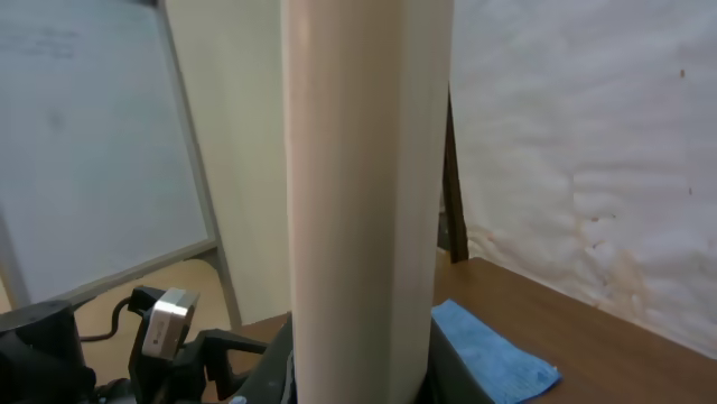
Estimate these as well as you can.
Q1. In this picture, how far from the camera is the surface at column 56, row 340?
(a) 10.7 in
(b) 21.0 in
(c) 5.5 in
(d) 2.8 in
A1. (a) 10.7 in

Q2. Say how far the surface at column 64, row 154 is from the surface at column 626, row 305.
(a) 33.1 in
(b) 58.1 in
A2. (b) 58.1 in

Q3. Is the surface at column 78, row 121 nearer the camera than the surface at column 234, row 132, or is it the reverse?
(a) the surface at column 78, row 121
(b) the surface at column 234, row 132
A3. (a) the surface at column 78, row 121

